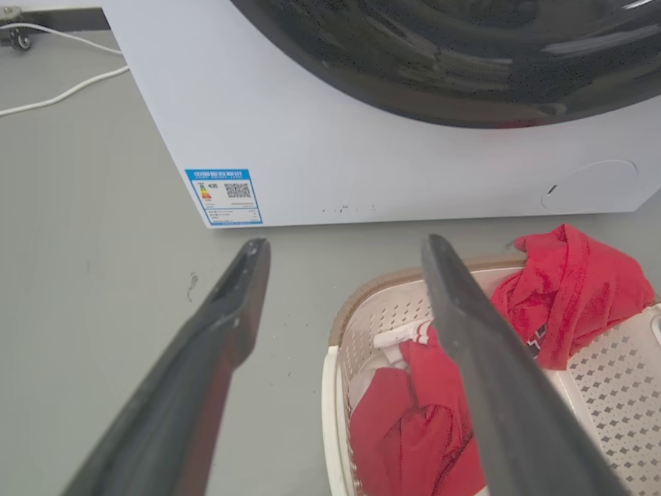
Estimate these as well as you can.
Question: what depth is the basket at (638, 391) at
Measure in centimeters. Reply in plain English.
Answer: It's about 34.7 centimeters away.

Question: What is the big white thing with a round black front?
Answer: a washing machine

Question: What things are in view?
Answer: washing machine, basket, red clothes, white cable, gripper

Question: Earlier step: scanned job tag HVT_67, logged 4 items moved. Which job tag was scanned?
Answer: HVT_67

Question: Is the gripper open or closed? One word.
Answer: open

